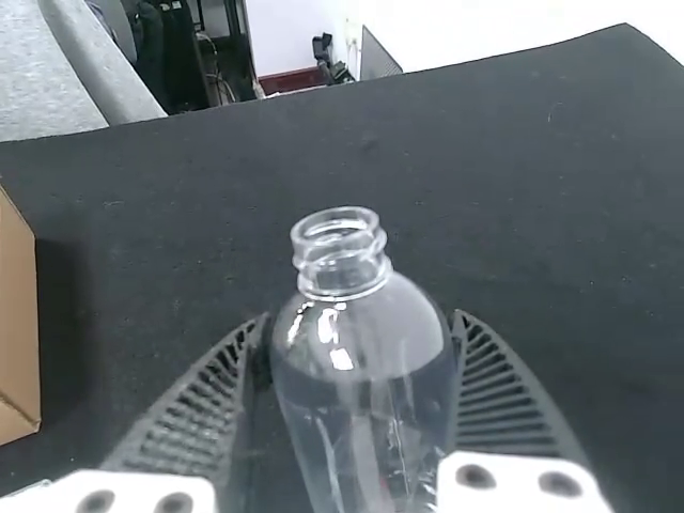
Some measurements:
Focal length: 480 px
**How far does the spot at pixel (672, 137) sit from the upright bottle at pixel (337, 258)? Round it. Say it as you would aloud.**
thirty-six centimetres

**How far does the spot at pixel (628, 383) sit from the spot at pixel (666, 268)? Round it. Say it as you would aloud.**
eight centimetres

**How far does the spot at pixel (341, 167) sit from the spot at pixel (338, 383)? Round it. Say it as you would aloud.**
twenty-seven centimetres

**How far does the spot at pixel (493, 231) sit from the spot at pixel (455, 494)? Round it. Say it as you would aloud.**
twenty-five centimetres

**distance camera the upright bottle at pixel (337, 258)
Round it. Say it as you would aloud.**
eleven centimetres

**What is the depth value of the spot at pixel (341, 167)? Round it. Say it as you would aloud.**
thirty-six centimetres

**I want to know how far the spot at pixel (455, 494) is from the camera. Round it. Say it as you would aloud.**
seven centimetres

